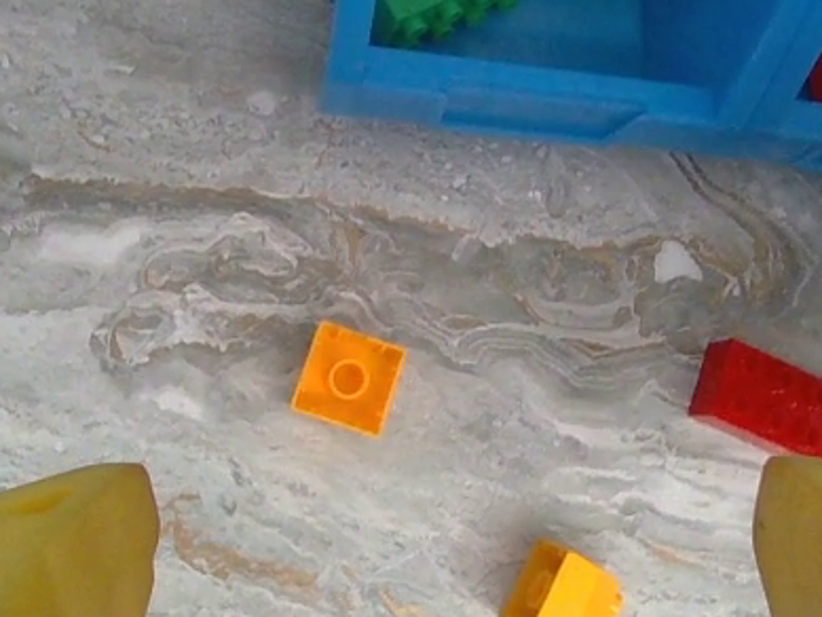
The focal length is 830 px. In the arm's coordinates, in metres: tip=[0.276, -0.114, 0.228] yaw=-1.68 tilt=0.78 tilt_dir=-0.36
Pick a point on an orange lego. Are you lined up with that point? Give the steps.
Orange lego: at (349, 379)
Going straight down, the gripper lands at: (313, 473)
Offset right in the picture ~ 0.011 m
Offset up in the picture ~ 0.031 m
Picture right, in the arm's axes = (cos(yaw), sin(yaw)) = (cos(-1.68), sin(-1.68)) = (-0.109, -0.994)
Picture up, in the arm's axes = (-sin(yaw), cos(yaw)) = (0.994, -0.109)
Move = offset right * picture right + offset up * picture up = 0.011 * (-0.109, -0.994) + 0.031 * (0.994, -0.109) = (0.030, -0.014) m
Goal = tip + move = (0.276, -0.114) + (0.030, -0.014) = (0.306, -0.128) m
Length of the move = sqrt(0.030**2 + (-0.014)**2) = 0.033 m
Lined up (within 0.02 m)? 0.033 >= 0.02, so no
